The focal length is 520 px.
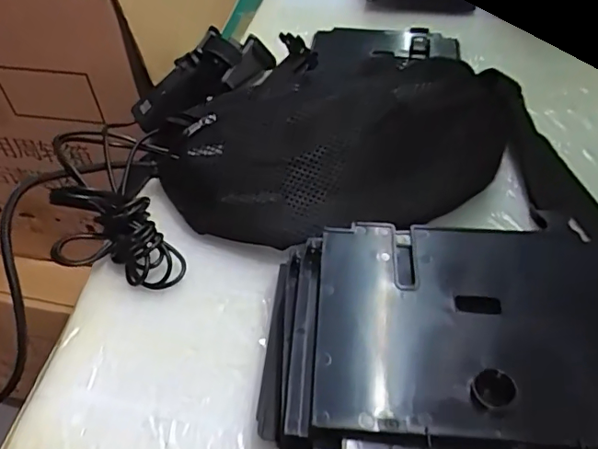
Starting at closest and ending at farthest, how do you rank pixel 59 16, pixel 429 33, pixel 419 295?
pixel 419 295
pixel 59 16
pixel 429 33

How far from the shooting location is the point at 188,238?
394mm

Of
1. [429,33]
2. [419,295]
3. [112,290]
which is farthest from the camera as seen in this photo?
[429,33]

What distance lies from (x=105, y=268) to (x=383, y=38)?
0.384 meters

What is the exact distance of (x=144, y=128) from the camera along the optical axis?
0.455 meters

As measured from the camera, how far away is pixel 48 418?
0.302 meters

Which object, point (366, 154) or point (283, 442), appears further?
point (366, 154)

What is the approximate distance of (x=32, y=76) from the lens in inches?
20.85

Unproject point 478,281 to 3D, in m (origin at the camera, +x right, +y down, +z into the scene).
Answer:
(0.097, 0.030, 0.281)

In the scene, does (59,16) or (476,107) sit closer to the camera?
(476,107)

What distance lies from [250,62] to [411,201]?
229 mm

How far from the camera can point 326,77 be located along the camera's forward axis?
39.7cm

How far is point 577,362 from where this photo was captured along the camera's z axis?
0.247 metres

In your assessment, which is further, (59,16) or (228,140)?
(59,16)

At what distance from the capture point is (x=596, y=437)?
8.81 inches

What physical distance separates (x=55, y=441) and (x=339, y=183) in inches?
9.70

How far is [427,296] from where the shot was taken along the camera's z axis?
0.275 m

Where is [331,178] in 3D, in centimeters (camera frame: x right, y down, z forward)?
(2.4, -3.4, 38.7)

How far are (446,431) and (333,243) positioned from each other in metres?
0.116

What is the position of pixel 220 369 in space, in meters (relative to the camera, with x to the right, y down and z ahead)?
(-0.049, 0.090, 0.324)

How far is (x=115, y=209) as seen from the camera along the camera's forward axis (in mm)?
367

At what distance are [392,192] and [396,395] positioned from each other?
183 mm

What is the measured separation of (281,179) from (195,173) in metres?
0.068
